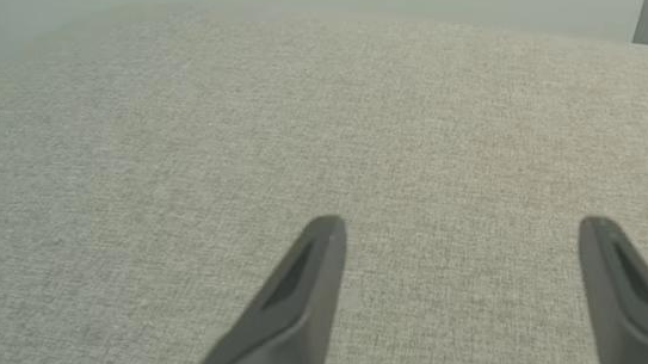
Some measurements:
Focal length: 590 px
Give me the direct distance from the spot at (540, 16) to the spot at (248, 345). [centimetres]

73.5 centimetres.

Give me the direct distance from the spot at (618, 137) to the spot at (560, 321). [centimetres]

13.4 centimetres.

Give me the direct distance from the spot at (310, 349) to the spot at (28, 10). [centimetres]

96.0 centimetres.

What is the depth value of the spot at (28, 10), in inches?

35.9 inches.

